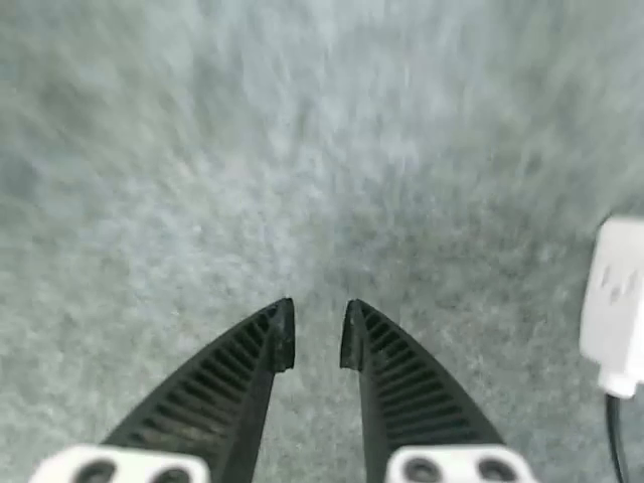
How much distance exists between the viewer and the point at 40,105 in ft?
0.497

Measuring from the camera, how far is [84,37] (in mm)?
150

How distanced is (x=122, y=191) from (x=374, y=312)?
96mm

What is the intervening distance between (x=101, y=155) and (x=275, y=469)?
0.126 metres

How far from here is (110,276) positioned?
0.517ft

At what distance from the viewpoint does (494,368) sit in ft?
0.552

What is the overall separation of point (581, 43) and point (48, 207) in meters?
0.193

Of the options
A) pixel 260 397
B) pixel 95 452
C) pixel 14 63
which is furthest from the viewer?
pixel 14 63

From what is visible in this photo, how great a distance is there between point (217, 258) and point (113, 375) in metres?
0.055

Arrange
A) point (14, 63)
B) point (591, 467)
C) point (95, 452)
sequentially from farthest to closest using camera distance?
point (591, 467), point (14, 63), point (95, 452)

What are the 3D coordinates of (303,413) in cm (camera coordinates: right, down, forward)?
(-1.1, 6.2, 16.5)

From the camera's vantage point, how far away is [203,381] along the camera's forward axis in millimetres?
96

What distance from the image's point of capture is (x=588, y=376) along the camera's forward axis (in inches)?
6.72

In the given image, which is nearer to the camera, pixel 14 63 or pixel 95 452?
pixel 95 452

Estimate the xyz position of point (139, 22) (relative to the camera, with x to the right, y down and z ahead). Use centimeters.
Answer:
(-6.4, -7.3, 15.1)

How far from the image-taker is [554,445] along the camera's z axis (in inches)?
6.76

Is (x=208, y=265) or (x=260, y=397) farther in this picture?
(x=208, y=265)

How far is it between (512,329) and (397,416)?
0.096m

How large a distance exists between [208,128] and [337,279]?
0.069m

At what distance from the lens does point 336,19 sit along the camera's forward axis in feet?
0.506

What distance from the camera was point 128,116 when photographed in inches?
6.04

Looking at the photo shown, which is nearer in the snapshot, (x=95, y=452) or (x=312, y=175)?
(x=95, y=452)

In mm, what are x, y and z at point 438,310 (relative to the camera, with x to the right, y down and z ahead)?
(38, 25, 165)
